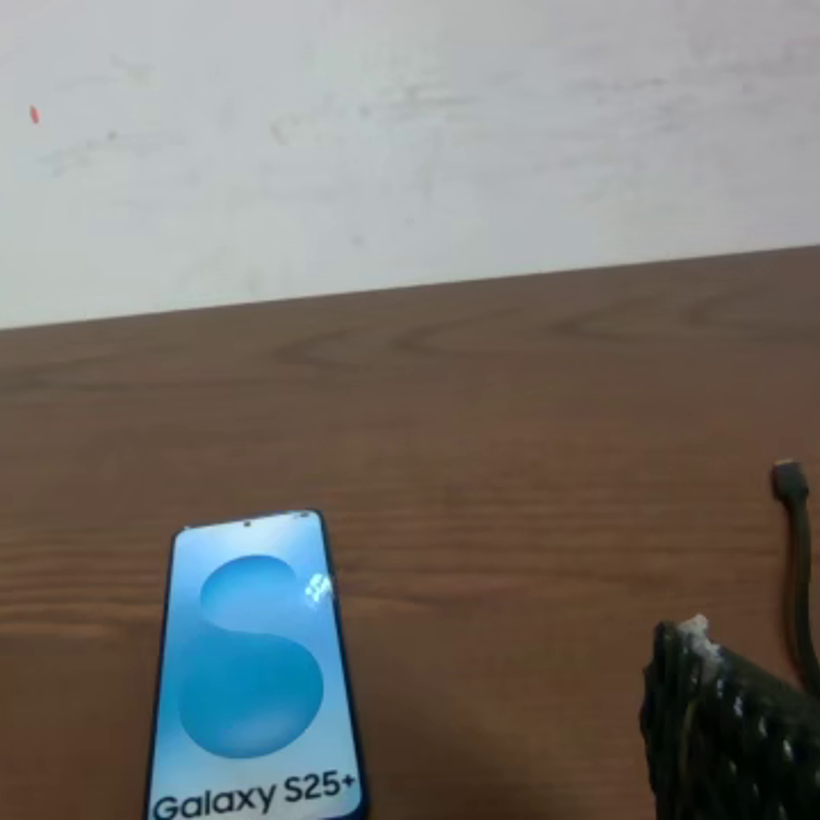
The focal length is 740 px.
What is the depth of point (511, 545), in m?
0.345
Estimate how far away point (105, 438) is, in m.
0.466
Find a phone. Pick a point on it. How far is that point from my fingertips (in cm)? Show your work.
Where the fingertips would meet: pixel (303, 673), depth ≈ 9.5 cm
Phone: pixel (256, 739), depth ≈ 26.3 cm
Ahead = object depth − fingertip depth = 26.3 − 9.5 = 16.8 cm
Right of the fingertips ≈ -1.9 cm
Down from the fingertips ≈ 8.3 cm
Straight-line distance = √(ahead² + right² + down²) = √(16.8² + (-1.9)² + 8.3²) = 18.8 cm
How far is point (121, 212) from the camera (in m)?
0.585
